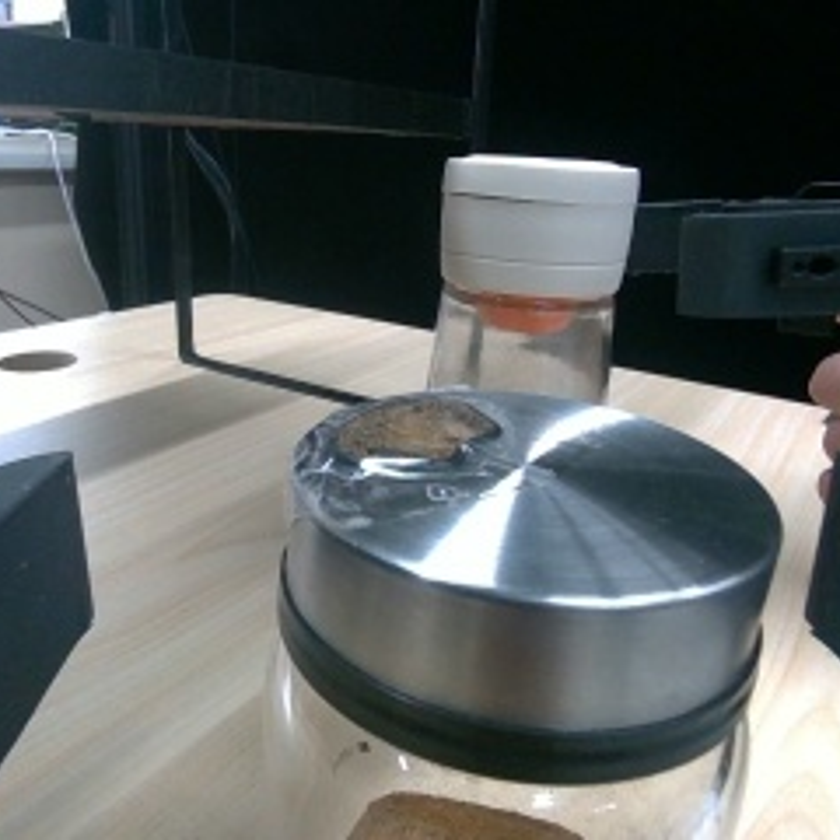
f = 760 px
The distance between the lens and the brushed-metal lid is 8 centimeters.
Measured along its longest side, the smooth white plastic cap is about 6 centimeters.
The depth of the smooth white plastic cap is 21 centimeters.
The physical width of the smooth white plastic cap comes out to 4 centimeters.
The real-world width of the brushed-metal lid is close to 5 centimeters.
